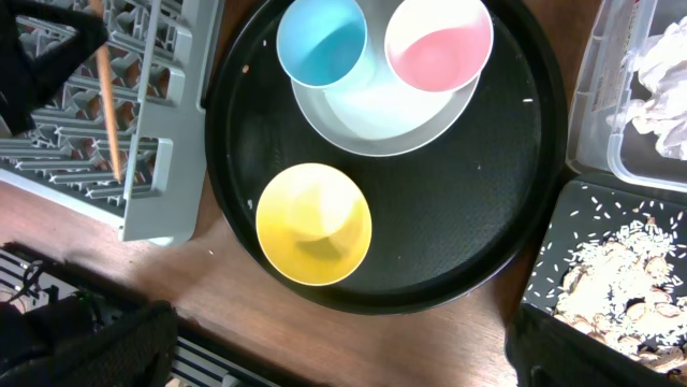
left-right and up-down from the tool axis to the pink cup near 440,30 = 3.6 inches to the right / 2.9 inches up
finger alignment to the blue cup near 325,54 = 0.7 inches to the left / 2.1 inches up
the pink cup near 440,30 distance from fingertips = 12.0 inches
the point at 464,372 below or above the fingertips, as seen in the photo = below
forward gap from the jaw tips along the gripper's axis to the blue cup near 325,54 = 11.7 inches
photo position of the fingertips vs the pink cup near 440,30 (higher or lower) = lower
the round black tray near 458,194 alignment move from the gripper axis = 4.6 inches to the right / 2.9 inches down
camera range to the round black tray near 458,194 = 13.6 inches
